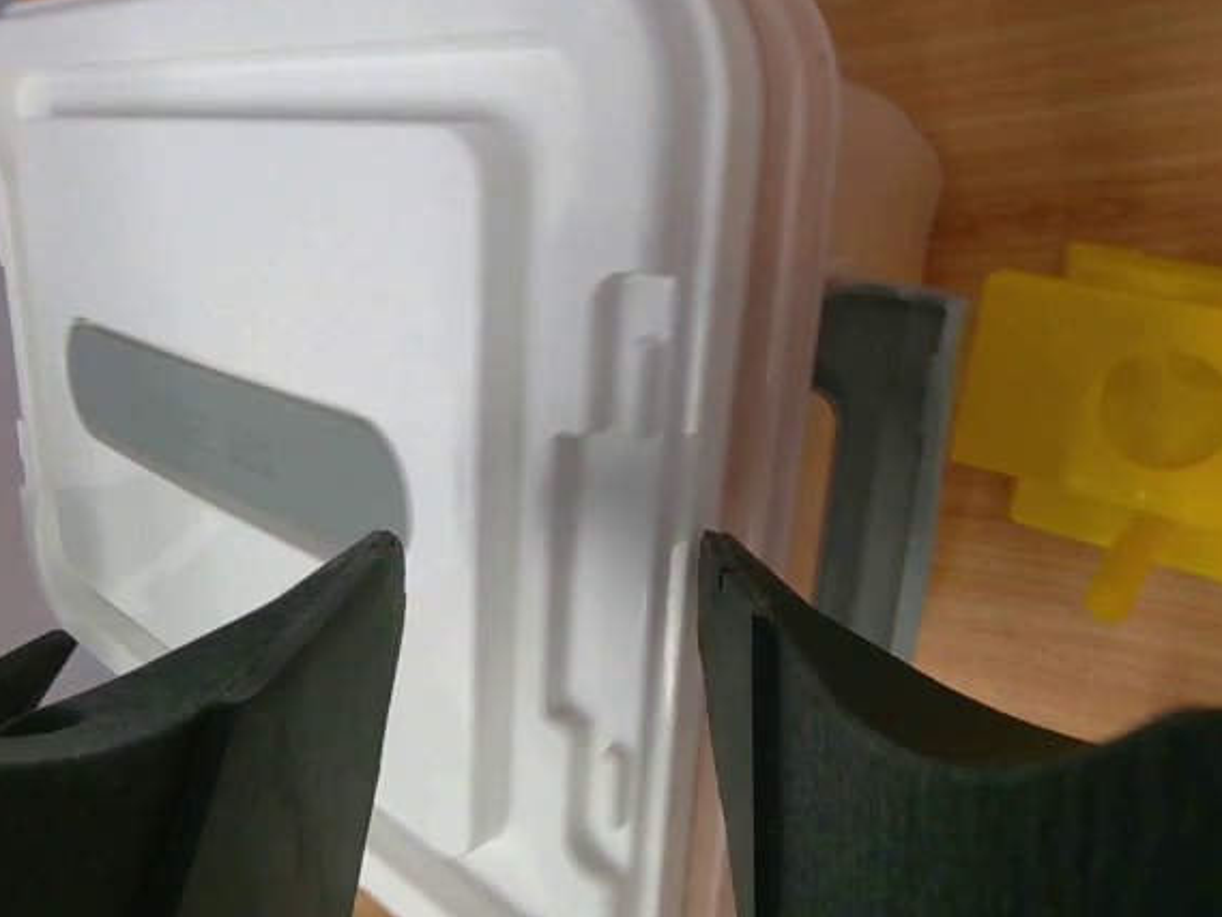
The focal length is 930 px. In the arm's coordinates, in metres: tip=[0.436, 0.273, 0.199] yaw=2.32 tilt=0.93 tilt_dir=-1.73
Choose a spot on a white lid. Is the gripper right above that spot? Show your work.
White lid: pixel (370, 164)
Going straight down, the gripper lands at: (597, 536)
Offset right in the picture ≈ -0.052 m
Offset up in the picture ≈ 0.065 m
Picture right, in the arm's axes = (cos(yaw), sin(yaw)) = (cos(2.32), sin(2.32)) = (-0.681, 0.732)
Picture up, in the arm's axes = (-sin(yaw), cos(yaw)) = (-0.732, -0.681)
Move = offset right × picture right + offset up × picture up = -0.052 × (-0.681, 0.732) + 0.065 × (-0.732, -0.681) = (-0.012, -0.082) m
New position = tip + move = (0.436, 0.273) + (-0.012, -0.082) = (0.424, 0.191) m
Length of the move = √((-0.012)² + (-0.082)²) = 0.083 m
Lined up (within 0.02 m)? 0.083 ≥ 0.02, so no
